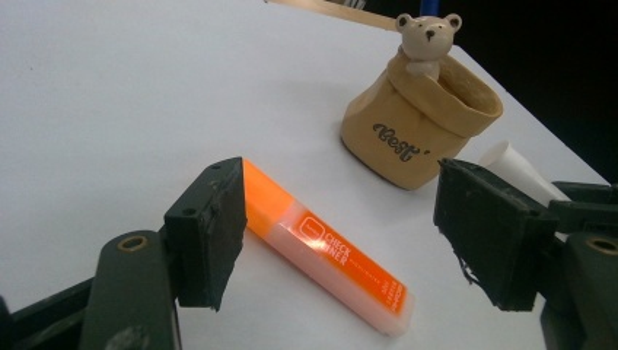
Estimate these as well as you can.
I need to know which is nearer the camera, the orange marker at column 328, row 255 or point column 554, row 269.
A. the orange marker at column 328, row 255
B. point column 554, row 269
B
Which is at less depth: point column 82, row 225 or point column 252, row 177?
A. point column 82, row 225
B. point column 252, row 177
A
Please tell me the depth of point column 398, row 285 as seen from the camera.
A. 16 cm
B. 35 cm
A
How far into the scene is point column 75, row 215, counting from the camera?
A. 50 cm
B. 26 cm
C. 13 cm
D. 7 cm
C
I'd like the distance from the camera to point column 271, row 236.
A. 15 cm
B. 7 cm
A
